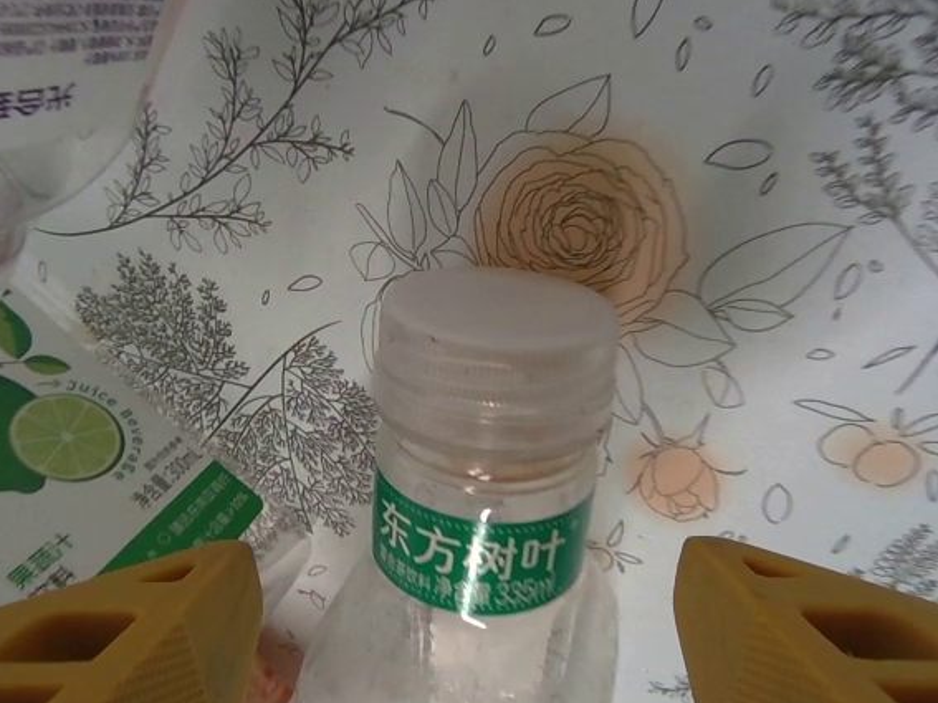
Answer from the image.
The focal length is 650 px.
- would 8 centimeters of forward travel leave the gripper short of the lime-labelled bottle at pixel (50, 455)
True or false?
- False
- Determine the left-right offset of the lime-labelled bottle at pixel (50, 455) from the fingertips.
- Left: 3.6 inches
